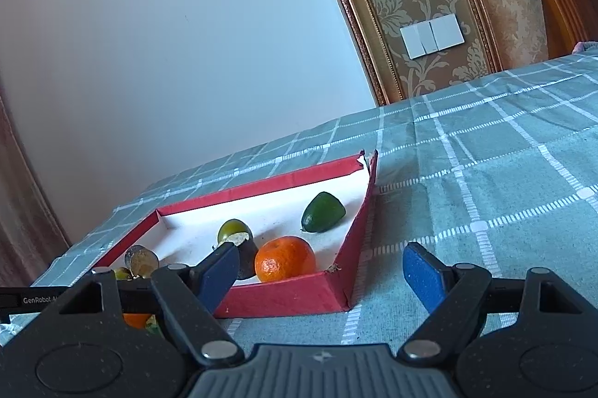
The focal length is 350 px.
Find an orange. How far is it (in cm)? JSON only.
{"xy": [287, 257], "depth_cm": 23.4}
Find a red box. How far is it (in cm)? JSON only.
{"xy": [180, 232], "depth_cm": 43.0}
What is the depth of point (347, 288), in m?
0.209
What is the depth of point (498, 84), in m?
0.530
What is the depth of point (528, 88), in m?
0.461
